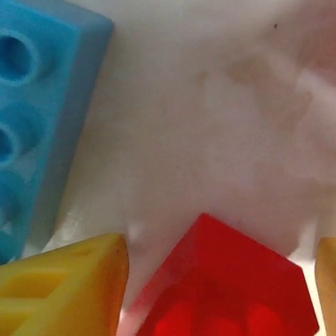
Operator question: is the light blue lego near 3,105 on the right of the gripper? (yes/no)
no

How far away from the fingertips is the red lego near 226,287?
23 mm

